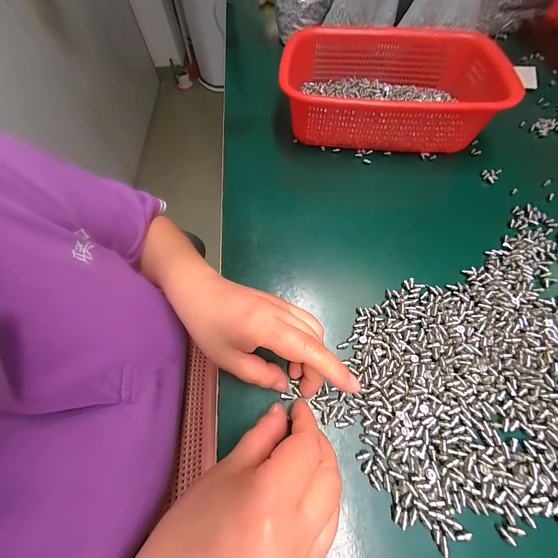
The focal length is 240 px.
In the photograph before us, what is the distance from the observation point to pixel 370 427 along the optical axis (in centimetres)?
18.4

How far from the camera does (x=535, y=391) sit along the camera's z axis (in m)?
0.19

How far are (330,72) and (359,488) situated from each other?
1.891ft

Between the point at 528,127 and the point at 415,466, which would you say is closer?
the point at 415,466

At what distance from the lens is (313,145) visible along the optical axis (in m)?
0.35

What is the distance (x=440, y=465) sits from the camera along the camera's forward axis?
17.3 centimetres

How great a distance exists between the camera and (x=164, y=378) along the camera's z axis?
0.22 meters

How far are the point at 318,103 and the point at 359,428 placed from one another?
342 millimetres

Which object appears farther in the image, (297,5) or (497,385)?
(297,5)

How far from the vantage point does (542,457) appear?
0.17 meters

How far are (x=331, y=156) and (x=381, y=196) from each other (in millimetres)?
98

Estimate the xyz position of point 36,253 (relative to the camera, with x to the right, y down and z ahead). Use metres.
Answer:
(-0.165, -0.017, 0.163)

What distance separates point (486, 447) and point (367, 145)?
349 mm

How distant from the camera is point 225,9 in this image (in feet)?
2.56

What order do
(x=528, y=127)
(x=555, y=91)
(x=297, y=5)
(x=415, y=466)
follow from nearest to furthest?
(x=415, y=466) < (x=528, y=127) < (x=555, y=91) < (x=297, y=5)

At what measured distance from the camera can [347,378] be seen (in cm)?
15.9

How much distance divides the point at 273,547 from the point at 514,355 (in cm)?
22.8

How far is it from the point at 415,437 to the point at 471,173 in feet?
1.10

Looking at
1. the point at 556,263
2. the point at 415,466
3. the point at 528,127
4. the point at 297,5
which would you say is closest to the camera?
the point at 415,466

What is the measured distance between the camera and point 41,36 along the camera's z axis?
3.103 feet

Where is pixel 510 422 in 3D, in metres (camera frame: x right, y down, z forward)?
(0.178, 0.110, 0.184)

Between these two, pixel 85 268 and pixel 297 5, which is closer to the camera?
pixel 85 268

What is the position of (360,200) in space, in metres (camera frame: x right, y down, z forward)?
(0.132, -0.127, 0.388)
